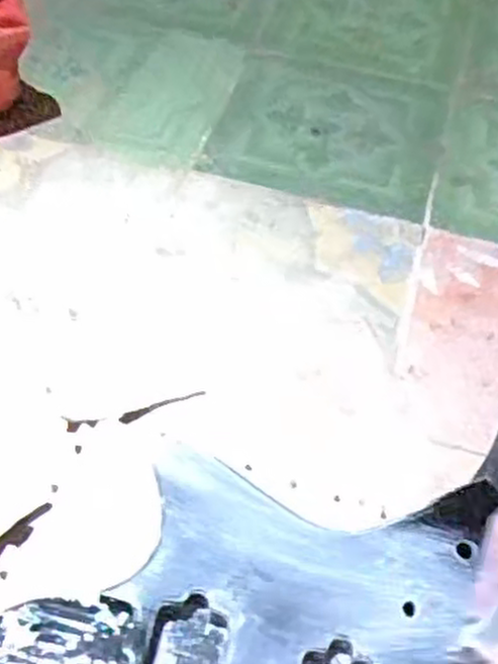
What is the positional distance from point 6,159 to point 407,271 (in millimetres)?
659

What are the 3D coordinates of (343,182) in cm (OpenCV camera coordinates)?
(15.3, -23.9, 128.9)

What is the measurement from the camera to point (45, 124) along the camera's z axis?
4.427 feet

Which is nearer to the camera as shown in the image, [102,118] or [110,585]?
[110,585]

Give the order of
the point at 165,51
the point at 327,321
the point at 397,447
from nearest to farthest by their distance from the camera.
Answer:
the point at 397,447 → the point at 327,321 → the point at 165,51

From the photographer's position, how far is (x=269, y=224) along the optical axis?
121.3 cm

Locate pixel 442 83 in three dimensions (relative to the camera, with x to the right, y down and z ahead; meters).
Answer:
(0.361, -0.460, 1.503)

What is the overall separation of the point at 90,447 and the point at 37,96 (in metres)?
1.034

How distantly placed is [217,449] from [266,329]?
0.643 ft

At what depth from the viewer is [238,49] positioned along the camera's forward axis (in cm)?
150.1

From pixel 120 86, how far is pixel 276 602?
4.017 feet

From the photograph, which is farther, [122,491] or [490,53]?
[490,53]

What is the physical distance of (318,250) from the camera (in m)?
1.196

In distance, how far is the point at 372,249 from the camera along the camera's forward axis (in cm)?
120.2

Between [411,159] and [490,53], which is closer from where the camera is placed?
[411,159]

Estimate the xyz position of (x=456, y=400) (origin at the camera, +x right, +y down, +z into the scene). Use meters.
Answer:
(0.279, 0.094, 1.061)

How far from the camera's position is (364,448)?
1004mm

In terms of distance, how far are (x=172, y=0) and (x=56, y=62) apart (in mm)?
305

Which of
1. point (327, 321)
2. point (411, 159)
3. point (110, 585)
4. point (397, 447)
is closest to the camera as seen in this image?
point (110, 585)

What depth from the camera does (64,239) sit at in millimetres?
1201

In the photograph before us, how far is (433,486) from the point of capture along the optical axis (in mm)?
986

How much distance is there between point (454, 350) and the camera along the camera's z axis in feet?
3.638

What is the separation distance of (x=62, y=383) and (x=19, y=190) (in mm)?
377
